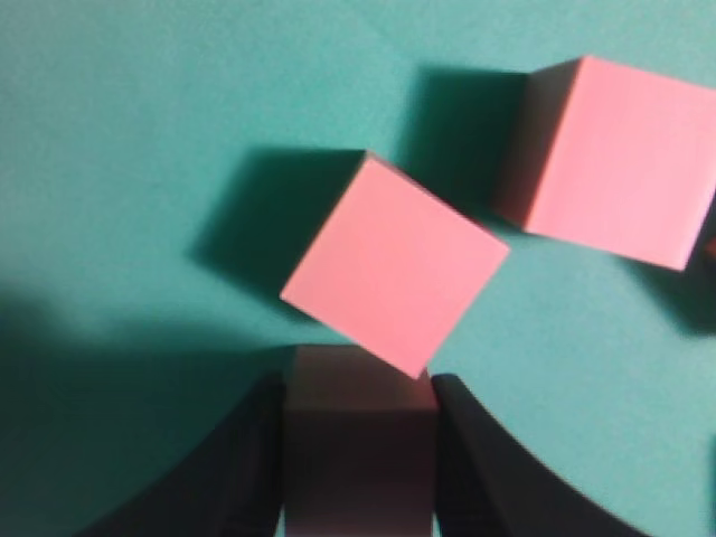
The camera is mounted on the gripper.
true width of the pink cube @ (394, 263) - 3.0 cm
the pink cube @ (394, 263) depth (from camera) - 9.9 cm
